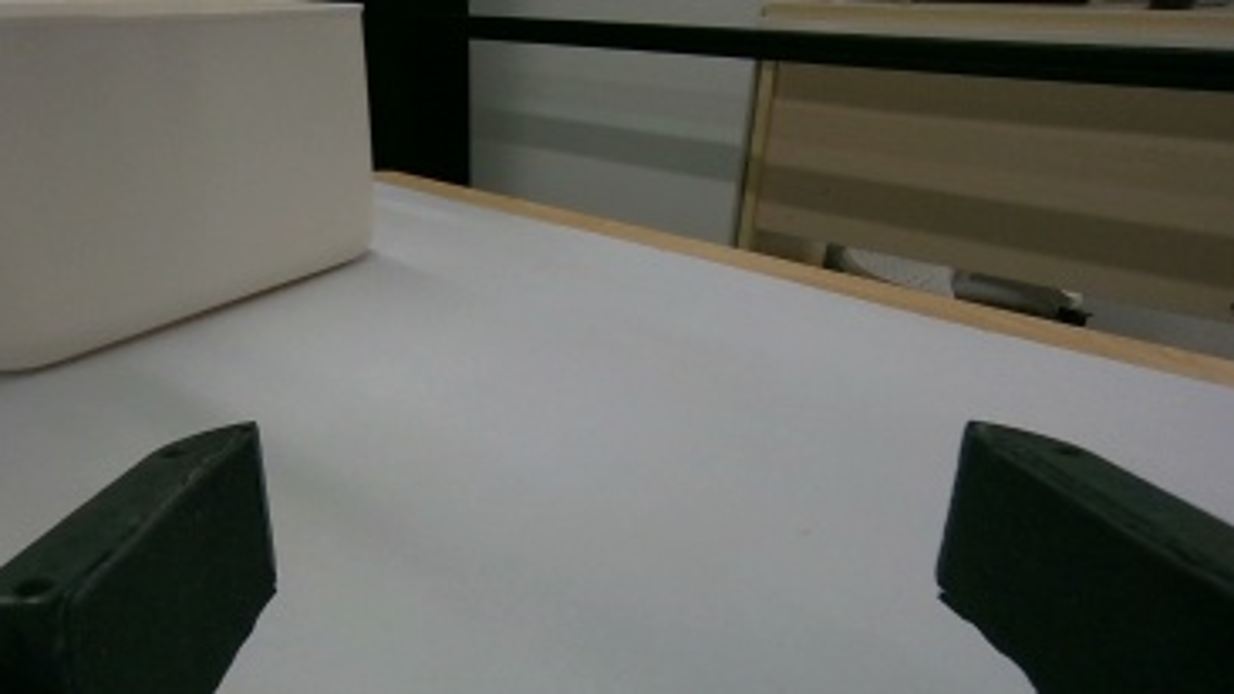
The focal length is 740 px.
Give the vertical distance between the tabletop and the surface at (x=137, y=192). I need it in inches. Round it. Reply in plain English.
It's 3 inches up.
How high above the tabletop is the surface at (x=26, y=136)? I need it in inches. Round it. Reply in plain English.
It's 4 inches up.
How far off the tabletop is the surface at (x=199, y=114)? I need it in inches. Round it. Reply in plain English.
Its height is 4 inches.
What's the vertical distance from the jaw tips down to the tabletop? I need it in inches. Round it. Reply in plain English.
The drop is 4 inches.
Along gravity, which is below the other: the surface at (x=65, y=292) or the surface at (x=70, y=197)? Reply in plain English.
The surface at (x=65, y=292) is lower.
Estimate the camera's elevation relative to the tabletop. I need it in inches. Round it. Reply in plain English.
It's 6 inches up.
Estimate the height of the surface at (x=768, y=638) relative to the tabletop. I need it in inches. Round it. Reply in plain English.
Its height is 0 inches.
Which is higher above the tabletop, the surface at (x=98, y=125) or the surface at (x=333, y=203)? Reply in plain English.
The surface at (x=98, y=125) is higher.
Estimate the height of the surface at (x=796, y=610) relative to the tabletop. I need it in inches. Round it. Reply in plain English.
It's 0 inches up.
